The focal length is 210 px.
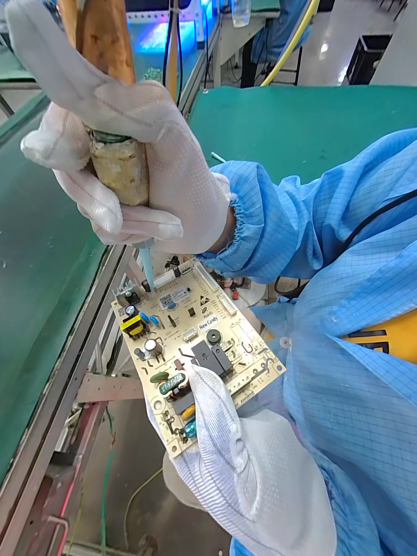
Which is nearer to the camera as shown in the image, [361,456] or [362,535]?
[362,535]

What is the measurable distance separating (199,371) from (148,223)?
0.337 feet

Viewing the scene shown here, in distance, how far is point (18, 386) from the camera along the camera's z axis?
0.832 feet

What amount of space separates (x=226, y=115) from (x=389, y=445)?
2.800ft

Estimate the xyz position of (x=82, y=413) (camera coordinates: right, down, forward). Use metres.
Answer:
(-0.213, 0.229, 0.350)

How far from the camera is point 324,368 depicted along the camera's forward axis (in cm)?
18.8

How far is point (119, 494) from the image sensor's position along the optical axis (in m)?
0.84

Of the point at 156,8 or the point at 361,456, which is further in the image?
the point at 156,8

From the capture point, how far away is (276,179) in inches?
38.62

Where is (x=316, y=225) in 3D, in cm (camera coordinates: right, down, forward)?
(13.9, -6.9, 26.7)

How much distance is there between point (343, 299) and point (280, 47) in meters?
2.73

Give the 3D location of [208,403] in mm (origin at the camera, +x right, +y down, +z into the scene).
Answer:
(0, 78, 128)

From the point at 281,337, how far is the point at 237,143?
0.74 m

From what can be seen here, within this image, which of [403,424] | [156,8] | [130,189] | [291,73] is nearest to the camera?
[130,189]

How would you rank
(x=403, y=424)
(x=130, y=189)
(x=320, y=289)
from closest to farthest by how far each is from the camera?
(x=130, y=189)
(x=403, y=424)
(x=320, y=289)

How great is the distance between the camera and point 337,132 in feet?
2.84

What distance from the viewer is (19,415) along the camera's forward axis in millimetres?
237

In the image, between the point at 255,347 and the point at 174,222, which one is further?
the point at 255,347

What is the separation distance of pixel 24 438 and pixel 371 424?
34.3 centimetres

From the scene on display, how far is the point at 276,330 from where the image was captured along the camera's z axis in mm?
414

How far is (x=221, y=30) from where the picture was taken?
1110mm

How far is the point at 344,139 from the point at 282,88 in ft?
1.31

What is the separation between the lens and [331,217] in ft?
0.75
